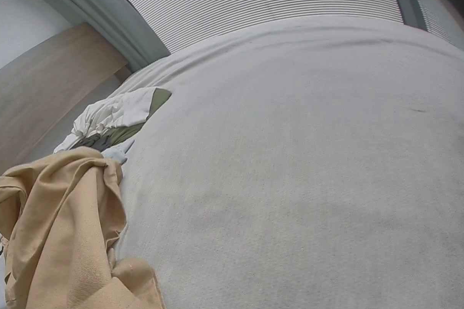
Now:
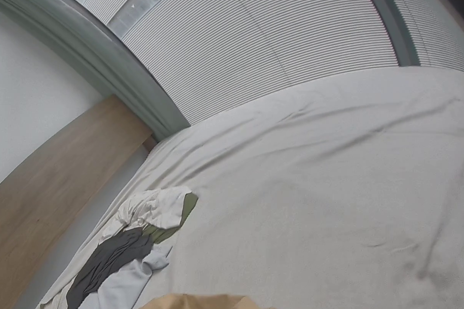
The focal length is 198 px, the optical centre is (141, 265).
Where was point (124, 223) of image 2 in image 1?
[80, 135]
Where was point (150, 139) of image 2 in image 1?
[125, 69]
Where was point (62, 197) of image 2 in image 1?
[17, 126]
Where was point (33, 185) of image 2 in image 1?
out of view
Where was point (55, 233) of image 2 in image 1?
[8, 166]
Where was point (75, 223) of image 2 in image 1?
[33, 156]
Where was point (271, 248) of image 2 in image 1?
[276, 109]
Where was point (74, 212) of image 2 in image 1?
[31, 142]
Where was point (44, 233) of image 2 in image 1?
out of view
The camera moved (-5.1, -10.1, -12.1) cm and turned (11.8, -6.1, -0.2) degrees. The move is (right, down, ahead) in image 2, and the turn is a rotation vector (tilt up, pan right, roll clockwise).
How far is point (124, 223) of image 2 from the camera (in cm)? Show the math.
Match in image 1: (80, 135)
Lens distortion: too large to triangulate
Depth: about 64.1 cm
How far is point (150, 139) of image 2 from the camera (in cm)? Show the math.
Match in image 1: (125, 69)
Lens distortion: too large to triangulate
Depth: about 126.8 cm
